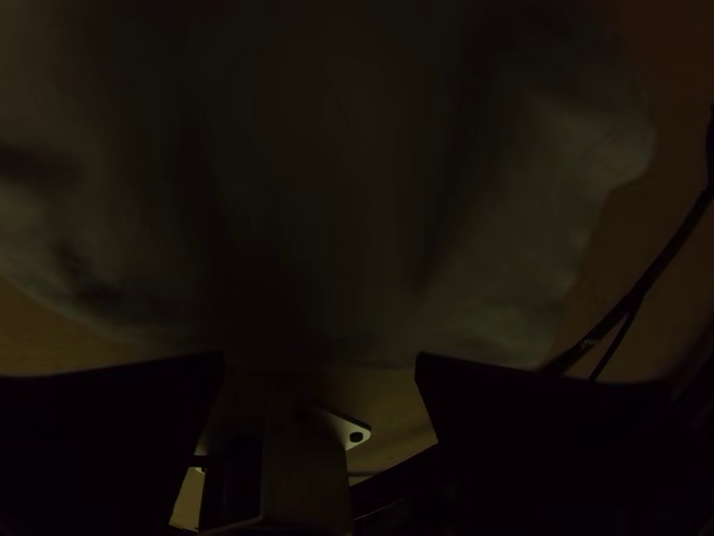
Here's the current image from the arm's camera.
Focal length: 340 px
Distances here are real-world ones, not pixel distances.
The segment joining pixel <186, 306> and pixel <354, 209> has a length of 2.8 in.
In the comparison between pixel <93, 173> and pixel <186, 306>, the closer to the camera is pixel <93, 173>.
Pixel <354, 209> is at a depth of 4.2 in.
